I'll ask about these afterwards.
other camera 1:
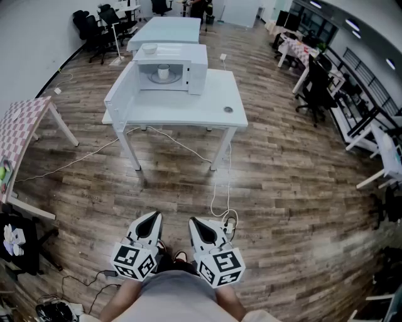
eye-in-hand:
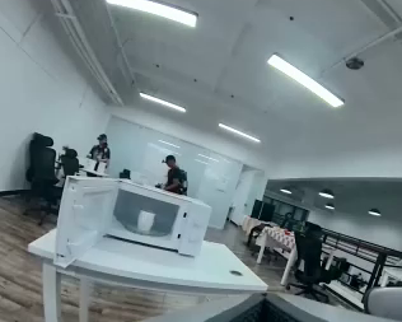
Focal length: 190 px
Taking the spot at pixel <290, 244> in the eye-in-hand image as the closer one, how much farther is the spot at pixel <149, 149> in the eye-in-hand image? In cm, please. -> 370
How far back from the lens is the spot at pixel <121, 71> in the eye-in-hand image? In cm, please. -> 538
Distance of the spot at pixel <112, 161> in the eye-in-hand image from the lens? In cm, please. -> 596
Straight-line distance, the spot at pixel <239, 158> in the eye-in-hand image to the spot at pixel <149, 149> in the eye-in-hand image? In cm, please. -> 283
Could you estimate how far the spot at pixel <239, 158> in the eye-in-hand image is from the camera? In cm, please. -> 630
